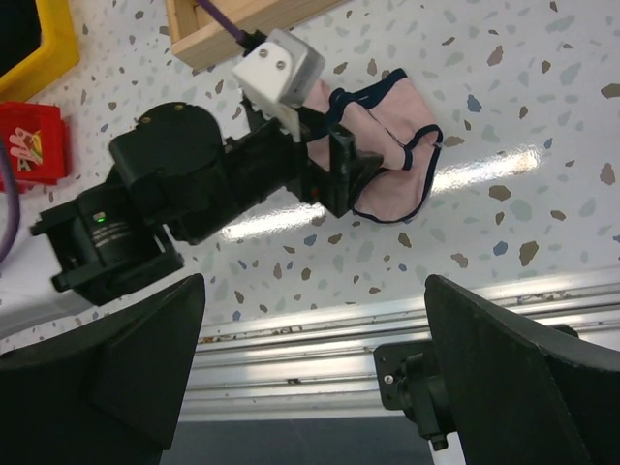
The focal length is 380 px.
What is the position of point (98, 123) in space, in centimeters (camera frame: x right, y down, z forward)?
(-36.2, -19.0, 62.2)

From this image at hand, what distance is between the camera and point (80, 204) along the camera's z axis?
0.277 m

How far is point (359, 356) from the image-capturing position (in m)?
0.443

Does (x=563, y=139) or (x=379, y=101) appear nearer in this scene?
(x=563, y=139)

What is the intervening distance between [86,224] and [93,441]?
0.781 ft

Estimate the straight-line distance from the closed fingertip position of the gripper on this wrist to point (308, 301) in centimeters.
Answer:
32.6

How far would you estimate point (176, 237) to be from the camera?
1.055 feet

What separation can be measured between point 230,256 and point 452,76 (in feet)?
1.147

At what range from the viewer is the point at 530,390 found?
7.6 centimetres

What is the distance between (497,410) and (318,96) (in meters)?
0.422

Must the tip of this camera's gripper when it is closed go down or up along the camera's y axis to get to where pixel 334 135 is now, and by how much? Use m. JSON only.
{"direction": "up", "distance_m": 0.098}

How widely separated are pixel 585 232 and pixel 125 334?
16.20 inches

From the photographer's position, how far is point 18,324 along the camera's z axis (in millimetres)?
277

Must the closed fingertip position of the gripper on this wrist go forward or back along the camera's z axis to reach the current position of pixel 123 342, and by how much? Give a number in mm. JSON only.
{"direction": "back", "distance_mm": 63}

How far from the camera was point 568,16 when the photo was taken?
0.376m

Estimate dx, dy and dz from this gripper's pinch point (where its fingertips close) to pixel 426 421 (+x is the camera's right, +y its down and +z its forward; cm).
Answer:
(7.8, 11.1, 11.7)

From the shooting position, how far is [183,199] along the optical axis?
27.5 centimetres

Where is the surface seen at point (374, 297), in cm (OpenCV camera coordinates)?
(6.5, 6.8, 44.0)

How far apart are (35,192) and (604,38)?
2.793ft

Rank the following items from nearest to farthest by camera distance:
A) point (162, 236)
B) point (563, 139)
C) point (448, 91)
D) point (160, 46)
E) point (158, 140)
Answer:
point (158, 140) → point (162, 236) → point (563, 139) → point (448, 91) → point (160, 46)

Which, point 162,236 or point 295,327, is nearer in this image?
point 162,236

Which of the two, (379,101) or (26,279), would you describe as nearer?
(26,279)

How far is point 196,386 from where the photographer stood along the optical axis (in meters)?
0.527

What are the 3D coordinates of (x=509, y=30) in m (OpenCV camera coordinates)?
(0.201, -0.219, 0.396)

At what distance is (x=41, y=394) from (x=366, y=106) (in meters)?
0.436

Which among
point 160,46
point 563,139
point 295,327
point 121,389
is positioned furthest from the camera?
point 160,46

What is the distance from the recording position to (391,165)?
0.401m
